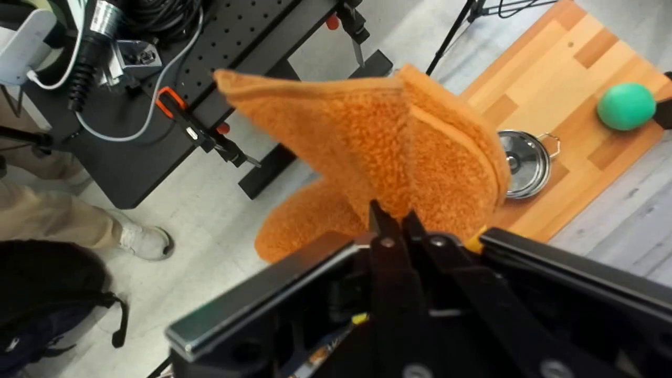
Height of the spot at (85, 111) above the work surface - 149 millimetres
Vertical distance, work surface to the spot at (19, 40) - 221 millimetres
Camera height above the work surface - 587 millimetres
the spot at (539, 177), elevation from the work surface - 24 millimetres
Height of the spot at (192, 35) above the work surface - 147 millimetres
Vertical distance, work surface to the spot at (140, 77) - 157 millimetres
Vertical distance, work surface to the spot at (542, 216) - 0 millimetres
